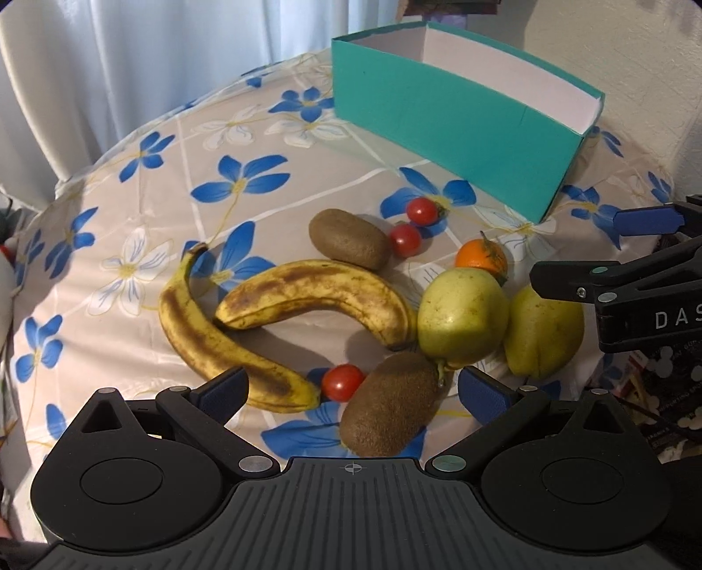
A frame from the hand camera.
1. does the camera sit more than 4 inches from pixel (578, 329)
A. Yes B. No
A
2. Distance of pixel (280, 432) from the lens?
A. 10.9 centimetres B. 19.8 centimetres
B
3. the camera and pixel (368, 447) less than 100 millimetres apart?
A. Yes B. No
B
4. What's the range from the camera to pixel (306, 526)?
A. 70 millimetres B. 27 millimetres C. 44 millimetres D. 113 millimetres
C
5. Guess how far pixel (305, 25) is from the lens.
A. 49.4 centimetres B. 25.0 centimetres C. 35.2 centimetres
A
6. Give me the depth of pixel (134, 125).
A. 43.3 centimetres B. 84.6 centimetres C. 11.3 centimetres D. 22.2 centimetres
A
